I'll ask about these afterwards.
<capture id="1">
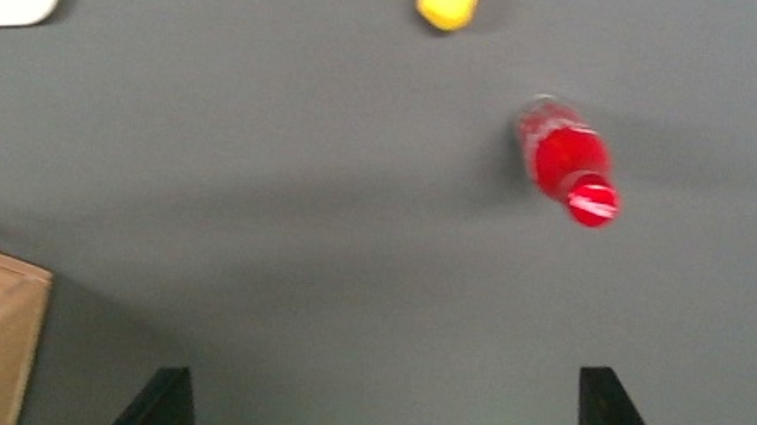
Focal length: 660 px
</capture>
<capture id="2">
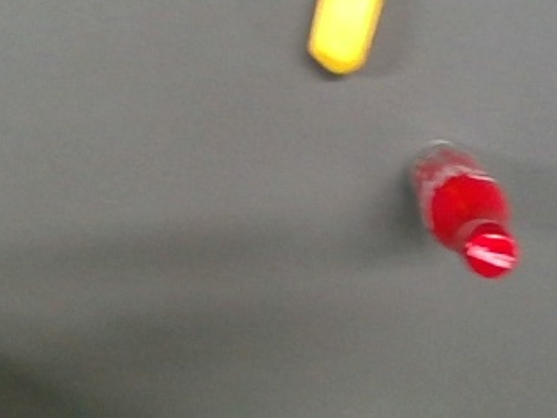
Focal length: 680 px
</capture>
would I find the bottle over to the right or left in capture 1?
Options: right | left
right
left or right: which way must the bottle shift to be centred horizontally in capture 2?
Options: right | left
left
